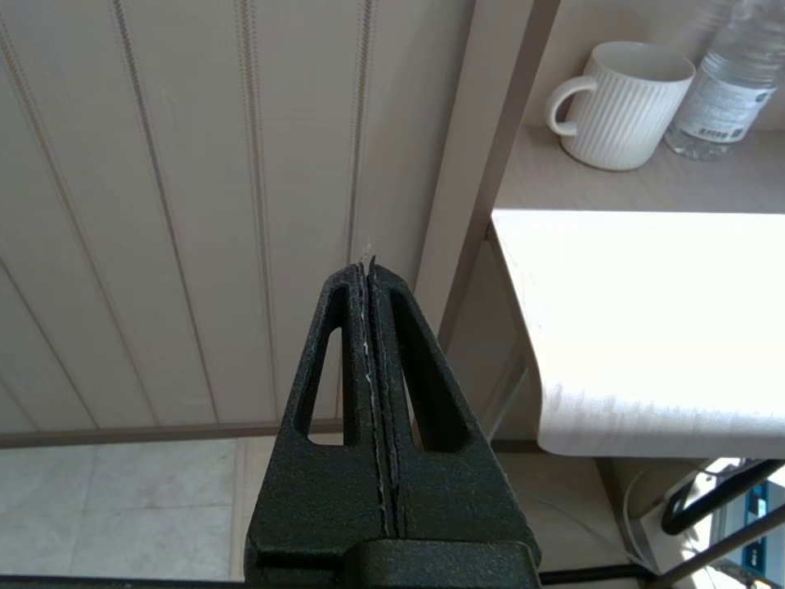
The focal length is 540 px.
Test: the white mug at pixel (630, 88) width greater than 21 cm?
nope

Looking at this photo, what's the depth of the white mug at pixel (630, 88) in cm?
44

